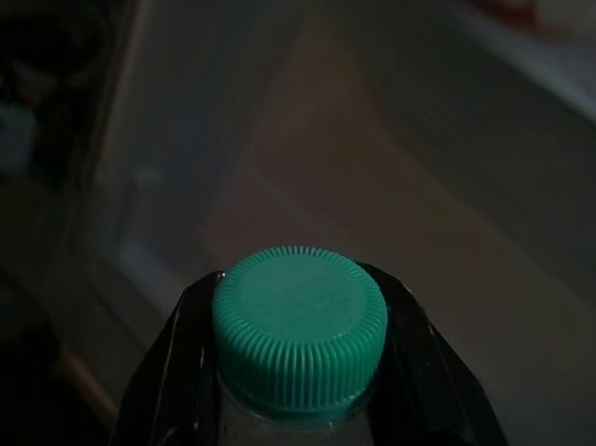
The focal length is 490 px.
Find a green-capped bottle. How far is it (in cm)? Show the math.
Position in the image: (300, 337)
Edges: (219, 372), (374, 372)
Span in the image = 374 - 219 = 155 px
Physical span: about 2.3 cm
Depth = focal length * physical span / span in the image = 490 * 2.3 / 155 = 7.3 cm
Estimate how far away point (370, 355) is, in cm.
7.1
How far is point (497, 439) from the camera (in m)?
0.063
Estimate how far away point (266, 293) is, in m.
0.077
